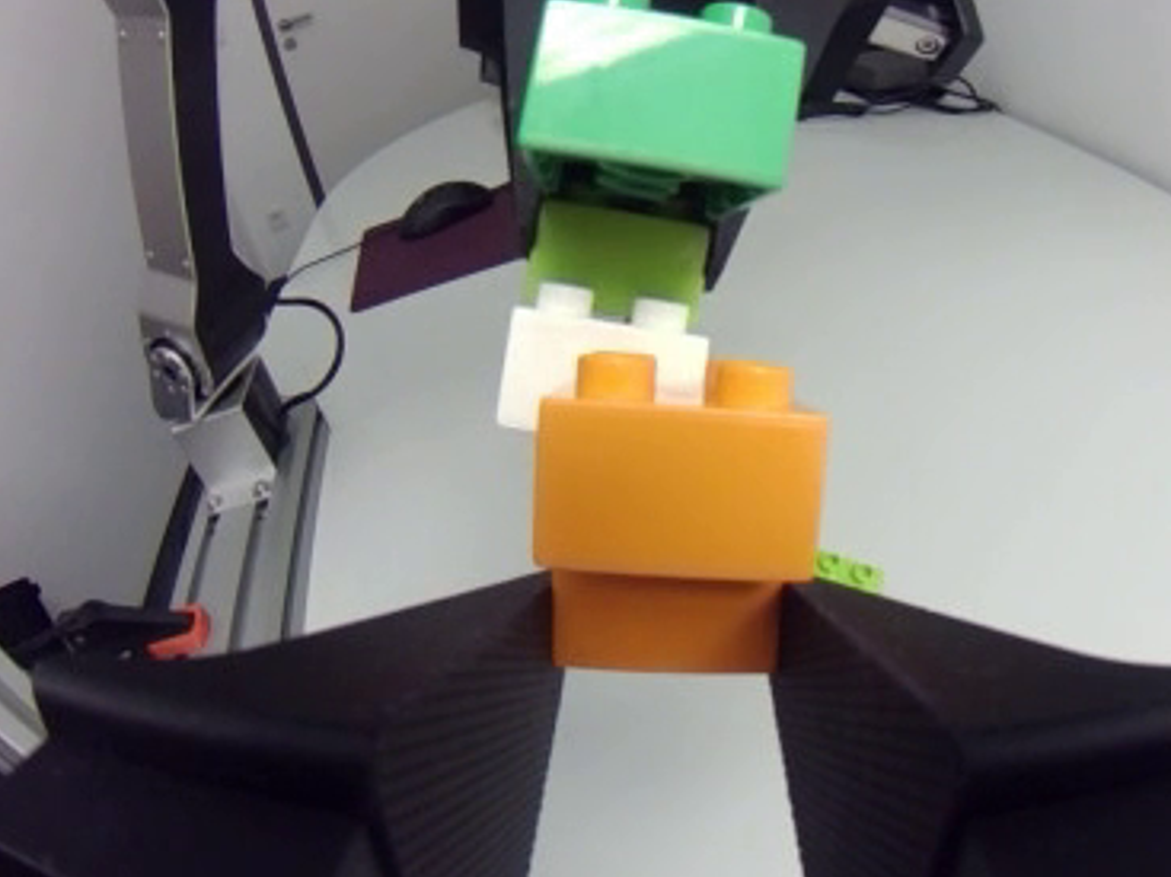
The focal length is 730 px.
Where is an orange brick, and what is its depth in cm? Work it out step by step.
Location: (681, 489)
Edges: (538, 459), (822, 477)
Span in pixels = sqrt((822 - 538)^2 + (477 - 459)^2) = 285 px
Actual span: about 3.6 cm
Depth = focal length * actual span / span in pixels = 730 * 3.6 / 285 = 9.2 cm
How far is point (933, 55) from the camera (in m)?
0.169
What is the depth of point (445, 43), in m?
2.466
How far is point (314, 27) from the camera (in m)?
2.293
